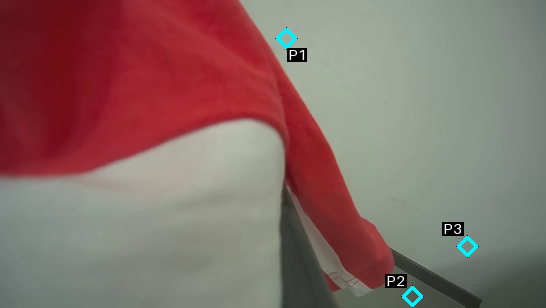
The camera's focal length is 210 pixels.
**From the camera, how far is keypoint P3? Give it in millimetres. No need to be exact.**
438 mm

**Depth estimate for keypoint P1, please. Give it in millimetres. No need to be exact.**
516 mm

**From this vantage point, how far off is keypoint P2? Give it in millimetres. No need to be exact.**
521 mm

